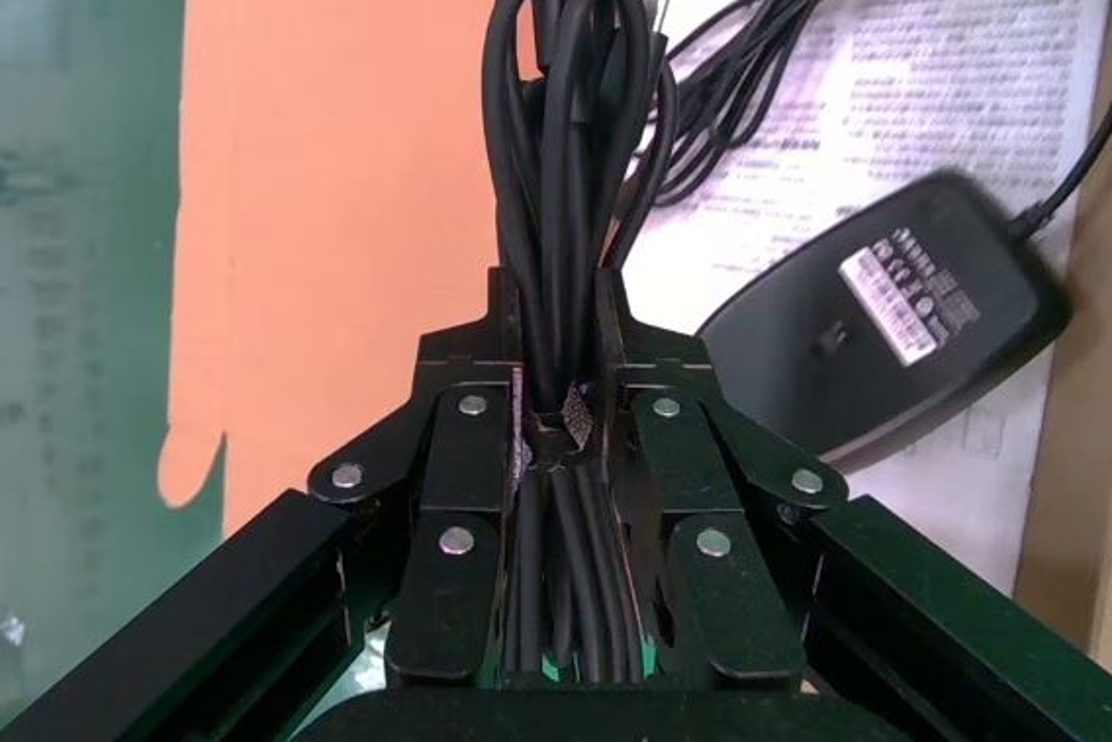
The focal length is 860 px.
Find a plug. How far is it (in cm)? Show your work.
Position in the image: (913, 306)
Edge pixels: (819, 235), (947, 418)
Size in the image = √((947 - 819)² + (418 - 235)²) = 223 px
Physical size ≈ 5.5 cm
Distance = focal length × physical size / size in the image = 860 × 5.5 / 223 = 21.2 cm
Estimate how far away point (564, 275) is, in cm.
14.8
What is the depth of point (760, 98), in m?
0.26
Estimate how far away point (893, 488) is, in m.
0.23
